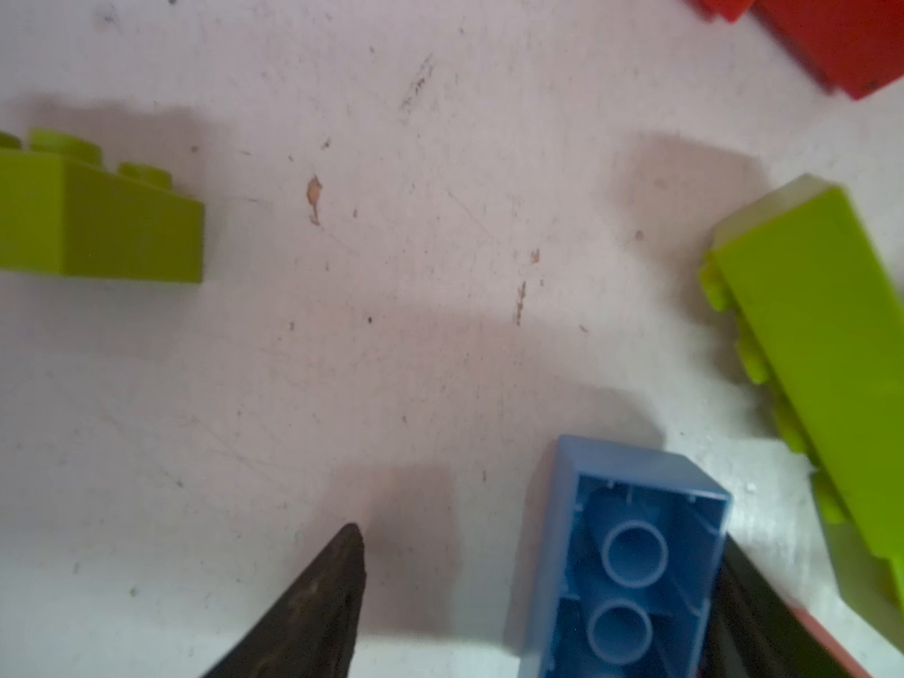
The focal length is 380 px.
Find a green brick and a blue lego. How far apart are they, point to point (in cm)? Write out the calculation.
Green brick: at (40, 213), depth ≈ 6.5 cm
Blue lego: at (598, 561), depth ≈ 8.3 cm
Gap across the image ≈ 12.0 cm
Depth gap = 8.3 - 6.5 = 1.8 cm
Total distance = sqrt(gap across the image^2 + depth gap^2) = sqrt(12.0^2 + 1.8^2) = 12.1 cm
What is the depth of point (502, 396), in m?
0.096
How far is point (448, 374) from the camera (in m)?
0.096
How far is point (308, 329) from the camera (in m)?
0.096
